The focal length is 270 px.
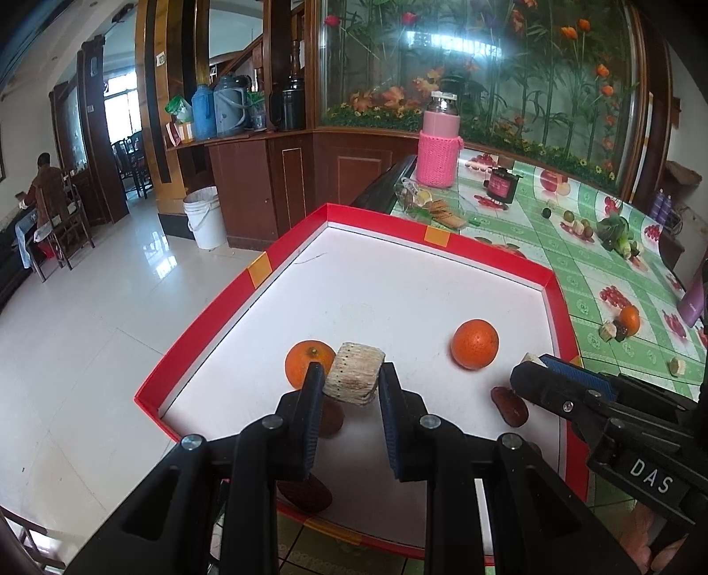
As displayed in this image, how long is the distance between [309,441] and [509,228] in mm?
404

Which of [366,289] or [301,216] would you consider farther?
[301,216]

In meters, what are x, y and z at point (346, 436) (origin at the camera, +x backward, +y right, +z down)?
(-0.136, -0.003, 0.075)

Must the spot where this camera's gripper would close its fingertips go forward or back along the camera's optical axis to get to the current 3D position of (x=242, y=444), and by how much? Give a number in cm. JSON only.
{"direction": "back", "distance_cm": 6.7}

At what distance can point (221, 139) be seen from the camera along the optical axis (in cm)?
114.4

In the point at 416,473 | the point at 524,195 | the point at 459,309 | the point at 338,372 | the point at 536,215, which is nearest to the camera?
the point at 416,473

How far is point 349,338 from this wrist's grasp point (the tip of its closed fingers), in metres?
0.056

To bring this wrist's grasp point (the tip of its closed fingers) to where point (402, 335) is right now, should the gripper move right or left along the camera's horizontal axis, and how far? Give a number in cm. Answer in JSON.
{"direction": "right", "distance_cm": 3.6}

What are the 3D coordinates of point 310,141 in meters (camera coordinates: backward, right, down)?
(-1.232, -0.212, -0.815)

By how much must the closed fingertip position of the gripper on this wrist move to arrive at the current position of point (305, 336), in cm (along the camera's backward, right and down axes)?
(-5.5, -3.1, -0.9)

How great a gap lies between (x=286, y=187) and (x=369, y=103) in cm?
62.7

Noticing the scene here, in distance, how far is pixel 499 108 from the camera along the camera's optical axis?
0.931 m

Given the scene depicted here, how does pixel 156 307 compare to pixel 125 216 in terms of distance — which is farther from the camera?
pixel 125 216

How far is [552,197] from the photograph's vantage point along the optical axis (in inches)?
18.98

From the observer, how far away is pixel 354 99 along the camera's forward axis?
110.1 centimetres

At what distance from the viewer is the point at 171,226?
1757 millimetres

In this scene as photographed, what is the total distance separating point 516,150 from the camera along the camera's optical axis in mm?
1009

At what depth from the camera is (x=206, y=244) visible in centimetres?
164.3

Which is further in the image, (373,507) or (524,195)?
(524,195)

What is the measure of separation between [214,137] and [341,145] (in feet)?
2.353

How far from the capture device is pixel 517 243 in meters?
0.321

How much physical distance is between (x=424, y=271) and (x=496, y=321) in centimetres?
8.1

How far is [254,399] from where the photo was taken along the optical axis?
0.484 ft

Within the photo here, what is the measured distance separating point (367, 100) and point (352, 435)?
1.417 meters

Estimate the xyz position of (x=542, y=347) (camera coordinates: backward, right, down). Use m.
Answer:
(-0.185, 0.160, 0.041)

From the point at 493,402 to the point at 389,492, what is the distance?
0.289 feet

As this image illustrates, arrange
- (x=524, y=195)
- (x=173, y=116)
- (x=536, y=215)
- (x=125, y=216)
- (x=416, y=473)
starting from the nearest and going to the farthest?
(x=416, y=473) < (x=536, y=215) < (x=524, y=195) < (x=173, y=116) < (x=125, y=216)
